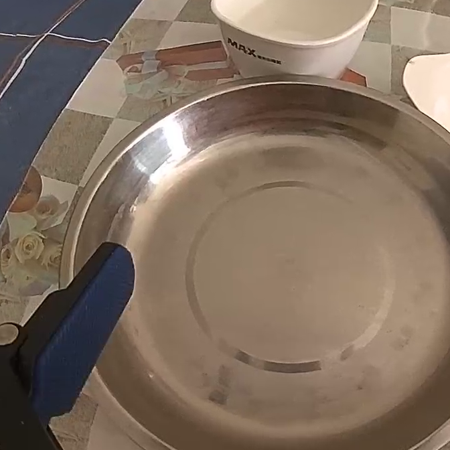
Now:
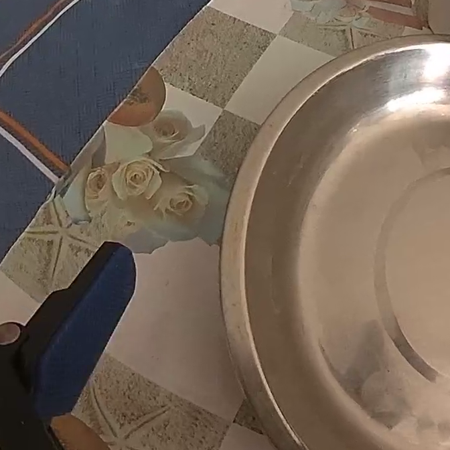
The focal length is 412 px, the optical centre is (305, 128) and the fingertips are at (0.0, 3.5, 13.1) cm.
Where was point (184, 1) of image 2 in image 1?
[50, 109]
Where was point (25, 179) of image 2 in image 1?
out of view
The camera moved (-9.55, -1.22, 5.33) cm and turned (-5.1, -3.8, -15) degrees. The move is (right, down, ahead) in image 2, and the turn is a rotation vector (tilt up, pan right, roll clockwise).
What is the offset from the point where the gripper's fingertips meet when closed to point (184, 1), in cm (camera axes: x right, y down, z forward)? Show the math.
In image 1: (50, 109)
Lens distortion: too large to triangulate
Estimated depth ≈ 23.8 cm
Right of the camera ≈ -7.5 cm
Down from the camera ≈ -7.8 cm
Offset = (right, down, depth) − fingertips = (-7.5, -7.8, 23.8) − (0.0, 3.5, 13.1) = (-7.5, -11.3, 10.7) cm
Between the fingers? no
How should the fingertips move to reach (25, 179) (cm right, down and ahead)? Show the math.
In image 1: out of view, so can't triangulate
Estimated depth ≈ 15.9 cm
Right of the camera ≈ -13.1 cm
Down from the camera ≈ 2.4 cm
Offset = (right, down, depth) − fingertips = (-13.1, 2.4, 15.9) − (0.0, 3.5, 13.1) = (-13.1, -1.1, 2.8) cm
Between the fingers? no
